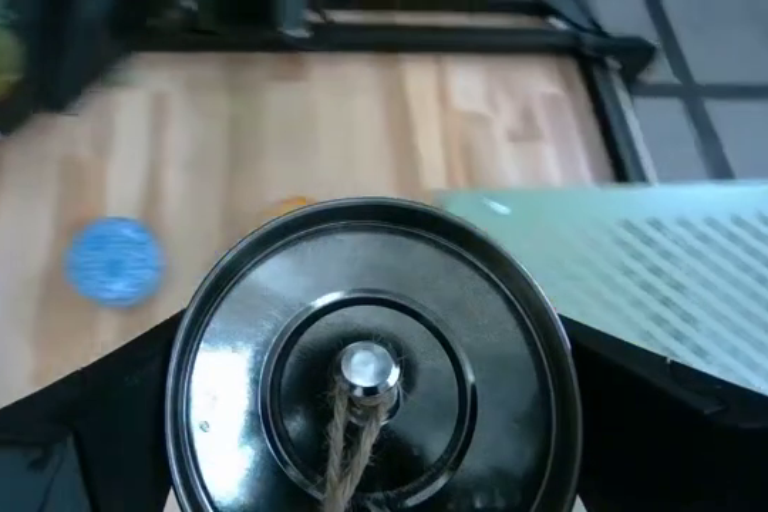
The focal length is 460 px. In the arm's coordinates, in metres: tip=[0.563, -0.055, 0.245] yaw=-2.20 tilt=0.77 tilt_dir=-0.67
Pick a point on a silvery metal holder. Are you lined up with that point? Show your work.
Silvery metal holder: pixel (369, 373)
Spot straight below the gripper: (371, 332)
Error right in the image: about -0.004 m
Error up in the image: about -0.014 m
Image right, in the arm's axes = (cos(yaw), sin(yaw)) = (cos(-2.20), sin(-2.20)) = (-0.589, -0.808)
Image up, in the arm's axes = (-sin(yaw), cos(yaw)) = (0.808, -0.589)
Move = error right * image right + error up * image up = -0.004 * (-0.589, -0.808) + (-0.014) * (0.808, -0.589) = (-0.009, 0.011) m
New position = tip + move = (0.563, -0.055) + (-0.009, 0.011) = (0.554, -0.044) m
Distance to move = sqrt((-0.009)^2 + 0.011^2) = 0.014 m
Lined up (within 0.02 m)? 0.014 < 0.02, so yes
